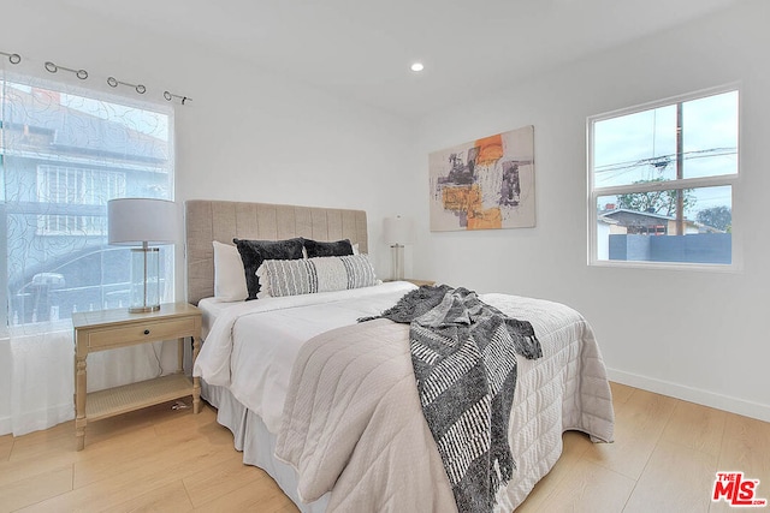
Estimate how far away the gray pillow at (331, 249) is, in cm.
284.8
